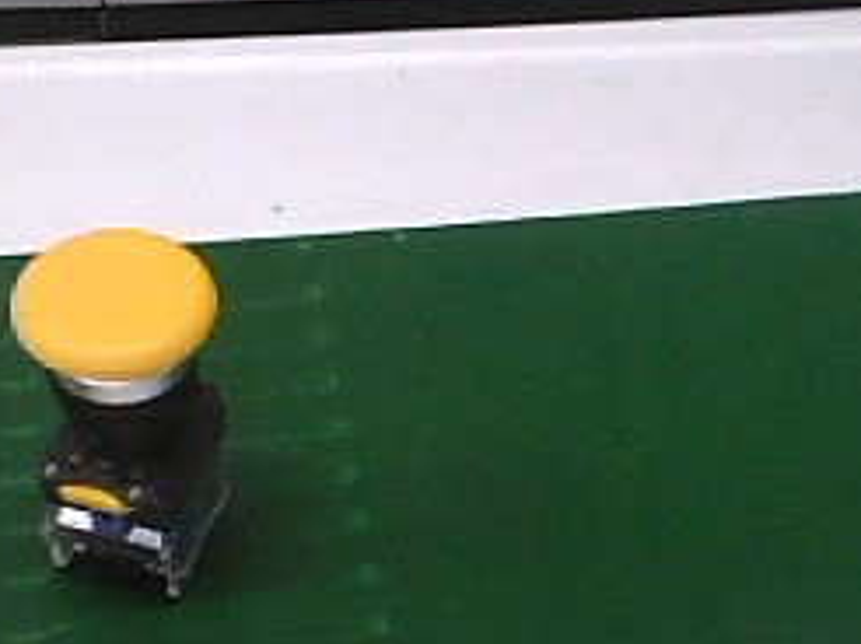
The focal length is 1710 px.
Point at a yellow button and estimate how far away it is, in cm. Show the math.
Position in the image: (110, 306)
Edges: (12, 306), (215, 306)
Apparent size = 215 - 12 = 203 px
Actual size ~ 3.7 cm
Depth = focal length * actual size / apparent size = 1710 * 3.7 / 203 = 31.2 cm
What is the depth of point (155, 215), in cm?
55.0
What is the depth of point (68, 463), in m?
0.343
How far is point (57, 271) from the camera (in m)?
0.326
